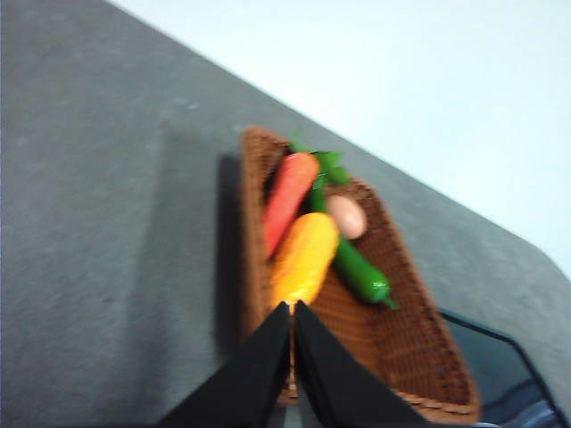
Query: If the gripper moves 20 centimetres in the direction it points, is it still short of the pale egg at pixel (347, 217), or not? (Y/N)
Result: Y
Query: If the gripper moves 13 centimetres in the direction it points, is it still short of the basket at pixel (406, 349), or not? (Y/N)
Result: Y
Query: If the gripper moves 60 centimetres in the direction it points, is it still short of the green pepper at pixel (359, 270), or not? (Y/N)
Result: N
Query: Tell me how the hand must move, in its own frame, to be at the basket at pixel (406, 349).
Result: right by 10.0 centimetres, down by 16.7 centimetres, forward by 19.0 centimetres
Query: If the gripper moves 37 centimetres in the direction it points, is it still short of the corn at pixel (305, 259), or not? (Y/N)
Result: N
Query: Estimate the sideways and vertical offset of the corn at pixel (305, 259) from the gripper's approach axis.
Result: right by 1.0 centimetres, down by 7.6 centimetres
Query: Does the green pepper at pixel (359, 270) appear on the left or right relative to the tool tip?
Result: right
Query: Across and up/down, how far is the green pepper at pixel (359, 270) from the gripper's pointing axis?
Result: right by 6.4 centimetres, down by 11.9 centimetres
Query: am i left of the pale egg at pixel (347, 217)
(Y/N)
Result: Y
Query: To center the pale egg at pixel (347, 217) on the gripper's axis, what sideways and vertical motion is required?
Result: right by 6.1 centimetres, down by 9.1 centimetres
